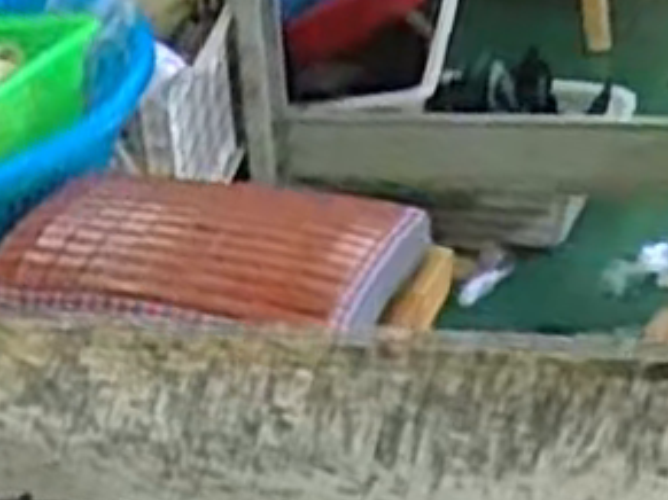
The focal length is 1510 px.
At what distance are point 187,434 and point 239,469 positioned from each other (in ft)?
0.093

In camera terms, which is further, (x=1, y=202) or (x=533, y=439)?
(x=1, y=202)

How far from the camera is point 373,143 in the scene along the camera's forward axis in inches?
79.66

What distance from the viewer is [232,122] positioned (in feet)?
6.260

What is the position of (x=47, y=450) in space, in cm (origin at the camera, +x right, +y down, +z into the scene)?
(-12.8, 8.9, 65.9)

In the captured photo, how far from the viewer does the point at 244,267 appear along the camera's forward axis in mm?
1150

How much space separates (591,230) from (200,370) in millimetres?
1535

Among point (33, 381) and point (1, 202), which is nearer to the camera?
point (33, 381)

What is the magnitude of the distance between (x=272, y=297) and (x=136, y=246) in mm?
147

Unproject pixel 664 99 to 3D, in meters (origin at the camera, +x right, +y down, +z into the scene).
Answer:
(0.536, -0.243, 2.517)

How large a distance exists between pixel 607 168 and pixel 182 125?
2.060 ft

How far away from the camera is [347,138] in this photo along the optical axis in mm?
2012

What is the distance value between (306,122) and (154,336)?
1407 millimetres

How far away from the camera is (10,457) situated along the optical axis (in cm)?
66.5

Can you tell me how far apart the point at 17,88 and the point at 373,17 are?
0.846 m

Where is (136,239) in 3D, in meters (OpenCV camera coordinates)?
(-0.159, -0.008, 1.207)

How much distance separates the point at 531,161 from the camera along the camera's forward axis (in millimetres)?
2036

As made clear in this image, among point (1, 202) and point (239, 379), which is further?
point (1, 202)

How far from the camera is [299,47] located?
2128 millimetres

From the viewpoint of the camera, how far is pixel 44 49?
55.98 inches

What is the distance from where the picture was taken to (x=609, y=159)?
80.16 inches
